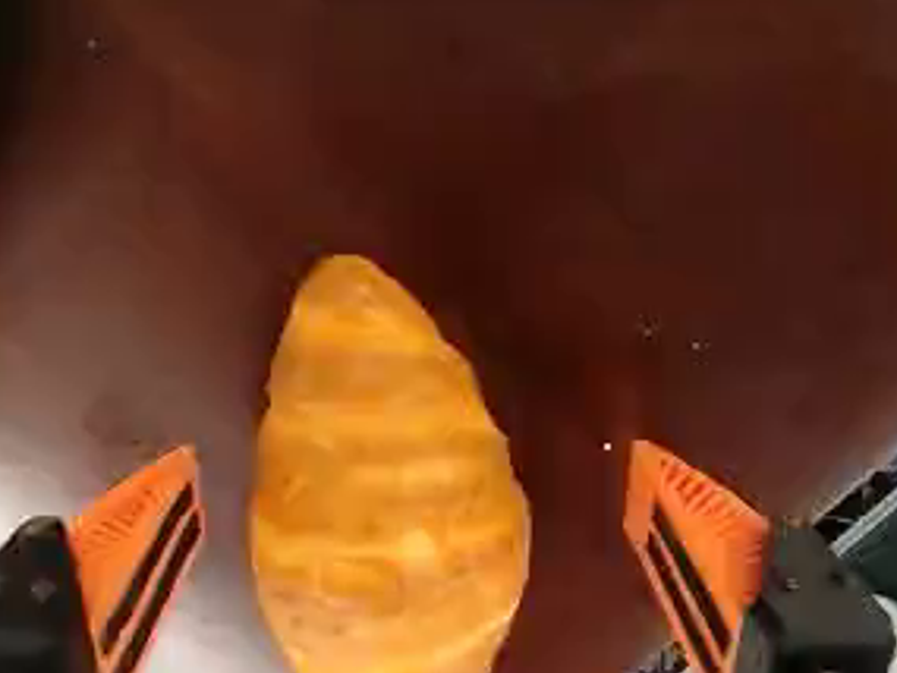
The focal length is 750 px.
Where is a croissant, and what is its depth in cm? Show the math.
Location: (388, 501)
Endpoints: (250, 512), (528, 545)
Span in pixels = sqrt((528 - 250)^2 + (545 - 512)^2) = 280 px
Actual span ≈ 6.7 cm
Depth = focal length * actual span / span in pixels = 750 * 6.7 / 280 = 17.9 cm
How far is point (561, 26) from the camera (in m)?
0.18
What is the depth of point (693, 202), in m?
0.19
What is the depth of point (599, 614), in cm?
21.8
